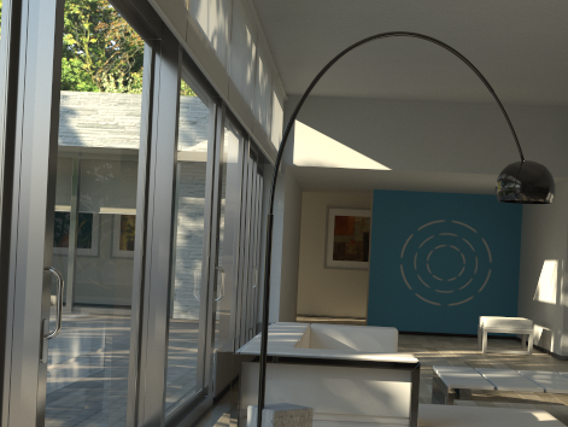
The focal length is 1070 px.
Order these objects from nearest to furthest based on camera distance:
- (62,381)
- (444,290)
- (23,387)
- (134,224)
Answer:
(23,387) → (62,381) → (134,224) → (444,290)

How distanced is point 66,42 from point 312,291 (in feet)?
54.4

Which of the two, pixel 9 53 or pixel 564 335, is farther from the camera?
pixel 564 335

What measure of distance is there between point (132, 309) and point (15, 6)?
199 centimetres

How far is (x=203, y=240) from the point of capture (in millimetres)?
6857

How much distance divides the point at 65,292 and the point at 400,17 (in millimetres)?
5451

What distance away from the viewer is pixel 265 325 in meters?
4.00

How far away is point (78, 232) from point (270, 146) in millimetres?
7237

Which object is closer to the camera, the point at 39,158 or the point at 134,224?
the point at 39,158

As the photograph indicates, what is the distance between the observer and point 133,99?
4964 millimetres

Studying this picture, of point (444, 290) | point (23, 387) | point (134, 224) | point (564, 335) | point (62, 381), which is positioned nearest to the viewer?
point (23, 387)

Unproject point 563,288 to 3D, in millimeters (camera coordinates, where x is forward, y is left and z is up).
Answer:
(12803, -3382, -911)

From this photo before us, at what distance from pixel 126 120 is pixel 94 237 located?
72 cm

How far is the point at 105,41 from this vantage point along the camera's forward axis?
4380mm

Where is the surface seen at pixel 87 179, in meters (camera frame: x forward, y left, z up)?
(4.17, 0.76, 0.13)

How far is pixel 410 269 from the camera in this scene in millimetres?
16285

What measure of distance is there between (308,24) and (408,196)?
749 cm

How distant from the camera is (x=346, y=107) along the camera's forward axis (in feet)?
42.7

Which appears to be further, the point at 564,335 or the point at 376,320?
the point at 376,320

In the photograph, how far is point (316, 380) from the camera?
4.45 meters

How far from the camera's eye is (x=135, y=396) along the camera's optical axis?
17.3 feet

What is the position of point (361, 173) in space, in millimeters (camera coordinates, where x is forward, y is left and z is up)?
(13603, -983, 511)

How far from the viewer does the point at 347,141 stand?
1299 centimetres
